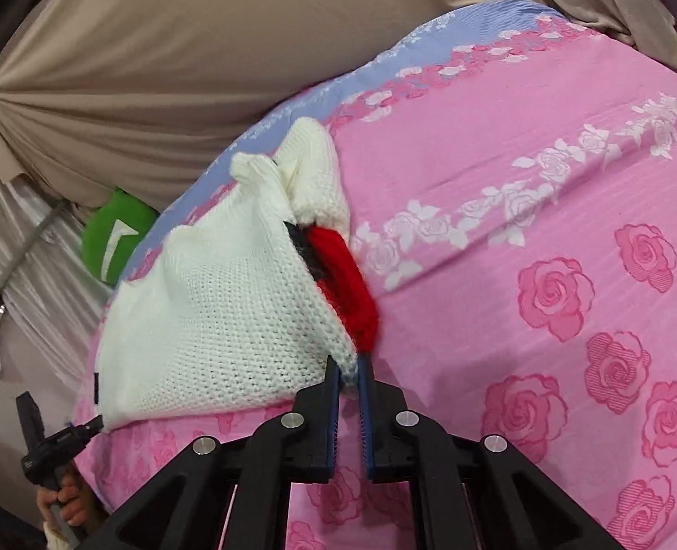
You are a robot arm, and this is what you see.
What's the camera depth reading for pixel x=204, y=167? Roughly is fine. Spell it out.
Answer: seventy-four centimetres
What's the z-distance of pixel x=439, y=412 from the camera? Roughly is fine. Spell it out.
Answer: ten centimetres
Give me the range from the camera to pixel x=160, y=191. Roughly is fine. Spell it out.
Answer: seventy-five centimetres
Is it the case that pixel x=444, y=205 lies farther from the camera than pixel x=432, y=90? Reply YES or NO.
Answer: NO
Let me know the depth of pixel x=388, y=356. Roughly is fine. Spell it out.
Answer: thirteen centimetres
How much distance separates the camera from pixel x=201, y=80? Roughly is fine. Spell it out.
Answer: forty-nine centimetres
